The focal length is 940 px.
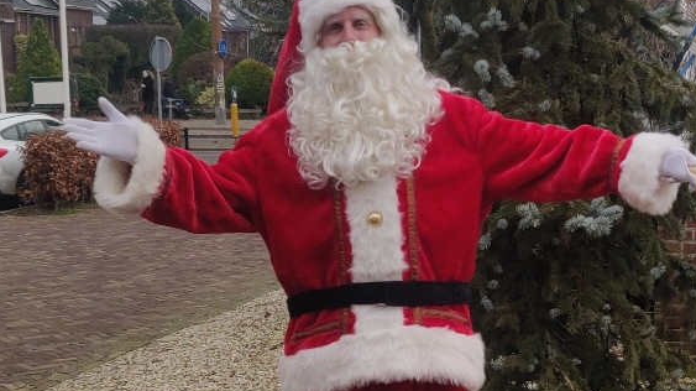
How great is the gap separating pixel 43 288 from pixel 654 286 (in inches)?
241

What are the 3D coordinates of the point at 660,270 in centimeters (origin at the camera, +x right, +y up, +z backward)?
(128, -31, -378)

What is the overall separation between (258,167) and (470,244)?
66cm

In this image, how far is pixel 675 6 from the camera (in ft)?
12.8

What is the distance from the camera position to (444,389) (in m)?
2.64

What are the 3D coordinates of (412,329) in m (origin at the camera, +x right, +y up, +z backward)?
(0.18, -0.37, -2.56)

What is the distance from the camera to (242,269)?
9.57m

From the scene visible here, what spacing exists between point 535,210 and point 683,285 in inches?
34.4

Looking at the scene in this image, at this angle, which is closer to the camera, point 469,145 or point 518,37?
point 469,145

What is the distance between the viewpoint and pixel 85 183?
13.7m

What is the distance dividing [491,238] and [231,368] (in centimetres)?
290

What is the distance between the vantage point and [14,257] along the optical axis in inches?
391

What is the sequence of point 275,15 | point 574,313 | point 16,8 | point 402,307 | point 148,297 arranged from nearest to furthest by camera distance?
point 402,307
point 574,313
point 148,297
point 275,15
point 16,8

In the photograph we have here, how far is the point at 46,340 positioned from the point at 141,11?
49.9m

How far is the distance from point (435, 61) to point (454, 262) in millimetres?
1377

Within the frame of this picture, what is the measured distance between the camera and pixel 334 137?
8.65 ft

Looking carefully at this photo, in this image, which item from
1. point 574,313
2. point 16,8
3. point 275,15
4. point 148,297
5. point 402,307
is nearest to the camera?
point 402,307

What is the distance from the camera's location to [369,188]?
2.63 metres

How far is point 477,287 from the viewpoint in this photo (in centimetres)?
377

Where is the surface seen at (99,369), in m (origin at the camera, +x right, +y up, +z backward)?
(-1.61, -1.13, -6.18)

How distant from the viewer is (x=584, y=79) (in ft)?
12.1

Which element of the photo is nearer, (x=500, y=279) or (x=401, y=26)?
(x=401, y=26)

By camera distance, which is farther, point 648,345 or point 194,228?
point 648,345
